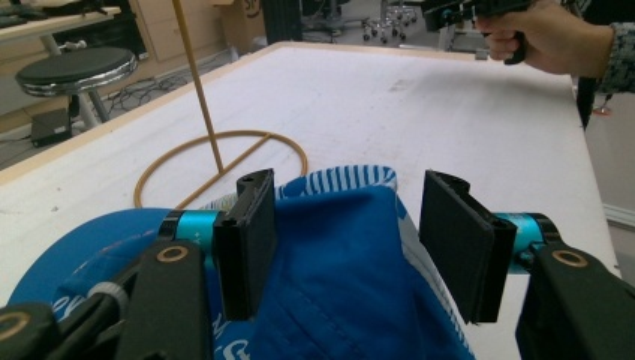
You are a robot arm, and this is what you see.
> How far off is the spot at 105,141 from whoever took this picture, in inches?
Depth: 15.1 inches.
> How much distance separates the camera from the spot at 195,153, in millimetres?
I'd say 346 millimetres.
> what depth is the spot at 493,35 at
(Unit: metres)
Looks like 0.412 metres.
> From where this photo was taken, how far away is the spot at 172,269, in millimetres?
Its depth is about 61 millimetres.
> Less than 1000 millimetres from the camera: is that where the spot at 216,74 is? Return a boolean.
true
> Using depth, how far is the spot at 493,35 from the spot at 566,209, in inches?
10.5 inches or so.
